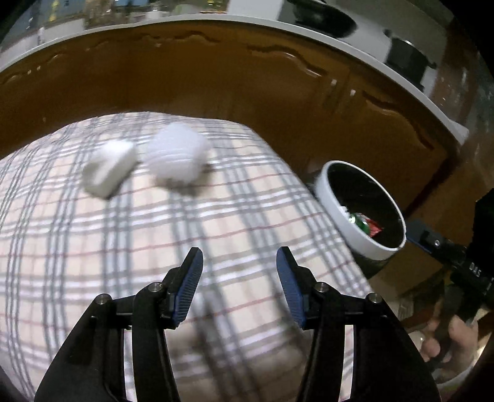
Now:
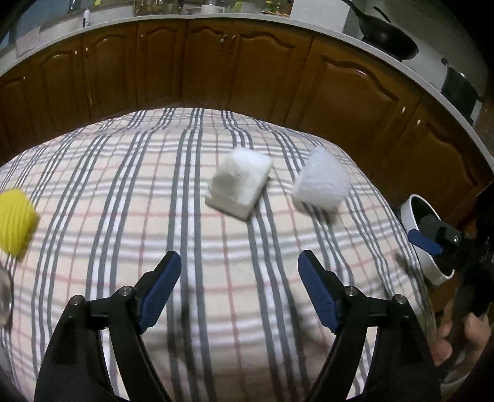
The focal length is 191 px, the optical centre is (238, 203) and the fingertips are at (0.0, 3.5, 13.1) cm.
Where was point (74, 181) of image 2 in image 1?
[12, 187]
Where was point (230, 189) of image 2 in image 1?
[91, 174]
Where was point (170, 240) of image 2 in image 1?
[54, 219]
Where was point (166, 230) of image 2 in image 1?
[53, 212]
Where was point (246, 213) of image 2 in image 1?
[107, 193]
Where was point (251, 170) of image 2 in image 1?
[111, 156]
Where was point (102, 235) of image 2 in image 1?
[21, 222]
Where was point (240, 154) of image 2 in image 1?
[109, 145]
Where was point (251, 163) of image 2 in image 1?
[113, 151]
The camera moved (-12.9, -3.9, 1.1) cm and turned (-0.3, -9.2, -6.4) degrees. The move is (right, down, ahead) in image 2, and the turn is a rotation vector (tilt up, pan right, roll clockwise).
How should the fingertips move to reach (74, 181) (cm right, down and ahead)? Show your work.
Same point in image 1: (12, 187)
Lens distortion: too large to triangulate
Estimated depth ~ 18.3 cm
Right of the camera ~ -21.7 cm
Down from the camera ~ -2.9 cm
Offset = (right, down, depth) - fingertips = (-21.7, -2.9, 18.3) - (0.0, 3.5, 13.1) = (-21.7, -6.4, 5.2) cm
Would closing now pinch that exact spot? no
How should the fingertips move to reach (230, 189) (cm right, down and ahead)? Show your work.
Same point in image 1: (91, 174)
Lens distortion: too large to triangulate
Estimated depth ~ 18.5 cm
Right of the camera = (x - centre x) * depth / focal length = (230 - 238) * 18.5 / 191 = -0.8 cm
Down from the camera = (y - centre y) * depth / focal length = (189 - 203) * 18.5 / 191 = -1.4 cm
Offset = (right, down, depth) - fingertips = (-0.8, -1.4, 18.5) - (0.0, 3.5, 13.1) = (-0.8, -4.9, 5.4) cm
Would closing now pinch that exact spot? no
